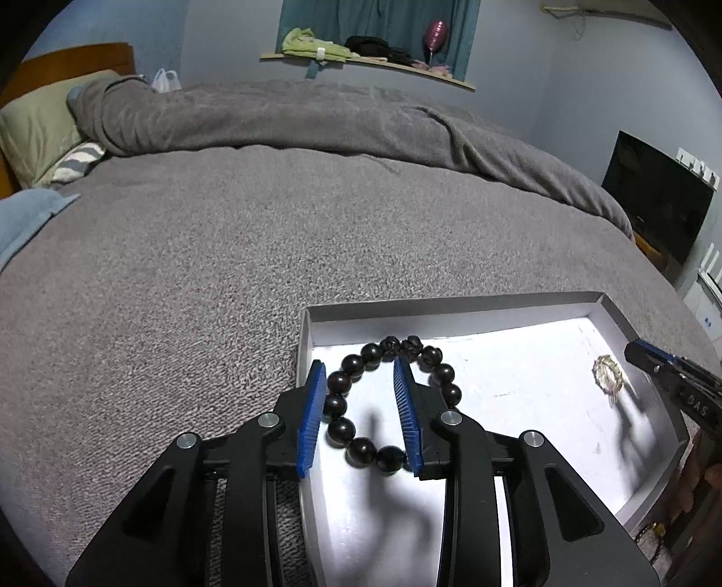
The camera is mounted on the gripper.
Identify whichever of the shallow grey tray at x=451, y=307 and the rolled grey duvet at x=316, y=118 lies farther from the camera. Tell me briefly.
The rolled grey duvet.
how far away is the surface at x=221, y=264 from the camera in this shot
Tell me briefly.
0.222 meters, roughly.
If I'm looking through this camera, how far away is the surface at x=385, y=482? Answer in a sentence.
I'd say 0.119 meters.
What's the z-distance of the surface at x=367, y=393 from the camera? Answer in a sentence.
That's 0.157 meters.
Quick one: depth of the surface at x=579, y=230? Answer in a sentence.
That's 0.444 meters.
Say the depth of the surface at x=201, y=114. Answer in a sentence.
The surface at x=201, y=114 sits about 0.471 meters away.
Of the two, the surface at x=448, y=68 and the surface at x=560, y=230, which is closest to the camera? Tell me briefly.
Looks like the surface at x=560, y=230.
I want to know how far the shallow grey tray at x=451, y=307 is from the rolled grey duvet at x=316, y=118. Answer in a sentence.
That's roughly 0.524 meters.
